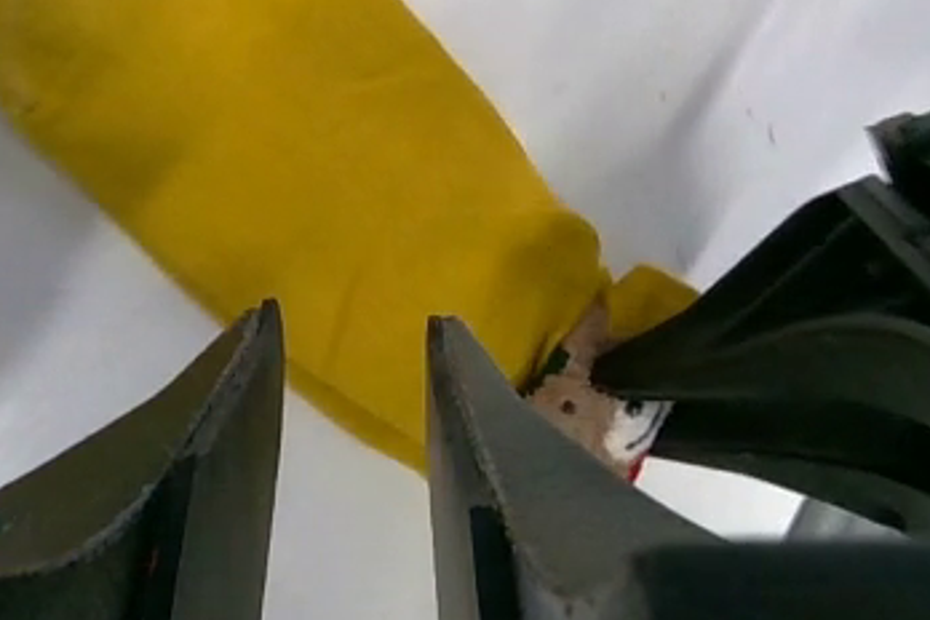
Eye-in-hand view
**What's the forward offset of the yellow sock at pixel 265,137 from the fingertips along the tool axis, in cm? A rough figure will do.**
approx. 7 cm

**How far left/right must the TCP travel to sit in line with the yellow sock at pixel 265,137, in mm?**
left by 22 mm

